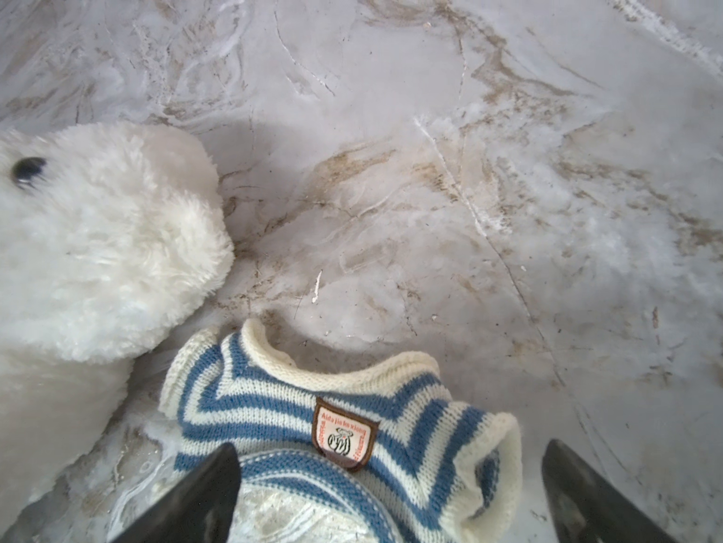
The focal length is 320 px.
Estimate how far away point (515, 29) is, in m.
0.199
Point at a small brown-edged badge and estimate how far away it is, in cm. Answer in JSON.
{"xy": [344, 434], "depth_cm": 15.4}
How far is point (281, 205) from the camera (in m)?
0.213
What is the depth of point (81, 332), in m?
0.144
